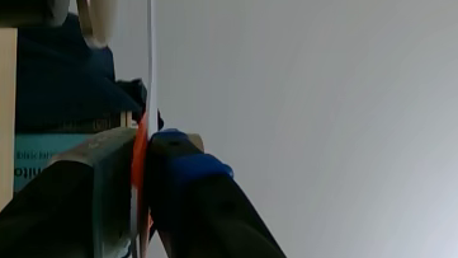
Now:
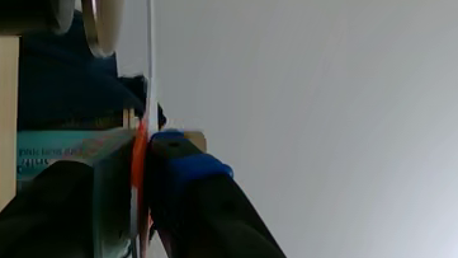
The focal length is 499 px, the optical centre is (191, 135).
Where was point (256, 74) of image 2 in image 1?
[254, 78]
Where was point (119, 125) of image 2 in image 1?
[117, 126]
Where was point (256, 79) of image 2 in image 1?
[254, 83]
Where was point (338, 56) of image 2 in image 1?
[334, 60]
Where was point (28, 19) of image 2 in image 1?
[24, 12]
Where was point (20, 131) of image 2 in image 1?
[18, 134]
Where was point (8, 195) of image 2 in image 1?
[5, 198]
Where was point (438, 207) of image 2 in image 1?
[436, 211]
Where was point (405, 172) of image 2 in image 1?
[402, 175]
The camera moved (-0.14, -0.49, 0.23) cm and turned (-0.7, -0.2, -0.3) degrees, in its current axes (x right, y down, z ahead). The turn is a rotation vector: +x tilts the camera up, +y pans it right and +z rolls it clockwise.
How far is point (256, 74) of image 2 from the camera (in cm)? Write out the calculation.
In image 1: (254, 78)
Lens distortion: small
Corrected for the turn = (254, 78) rotated by (0.7, 0.2, 0.3) degrees = (256, 72)
Shift in y = 72 - 74 = -2 px, too small to triangulate
Depth by eye ≈ 108.6 cm
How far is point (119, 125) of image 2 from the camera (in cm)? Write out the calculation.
In image 1: (117, 126)
Lens distortion: small
Corrected for the turn = (117, 126) rotated by (0.7, 0.2, 0.3) degrees = (119, 120)
Shift in y = 120 - 125 = -5 px, too small to triangulate
Depth by eye ≈ 59.3 cm
